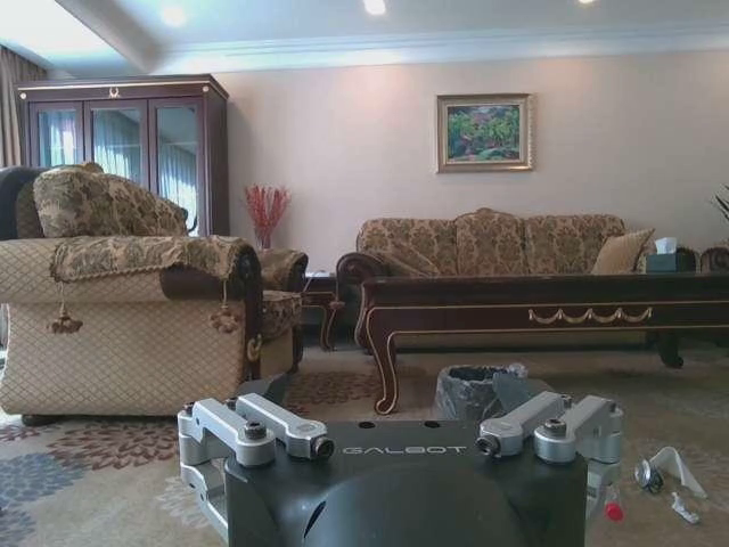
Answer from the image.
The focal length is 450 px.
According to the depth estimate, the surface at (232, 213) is 3.8m from the camera.
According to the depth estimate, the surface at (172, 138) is 3.5m from the camera.
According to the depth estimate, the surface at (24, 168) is 1.6m from the camera.
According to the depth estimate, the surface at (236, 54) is 3.8m from the camera.
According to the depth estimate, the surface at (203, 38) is 3.7m from the camera.
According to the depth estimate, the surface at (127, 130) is 3.5m from the camera.
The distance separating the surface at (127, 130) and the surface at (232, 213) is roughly 1.0m.
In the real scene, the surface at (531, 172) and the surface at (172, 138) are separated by 2.9m, point to point.
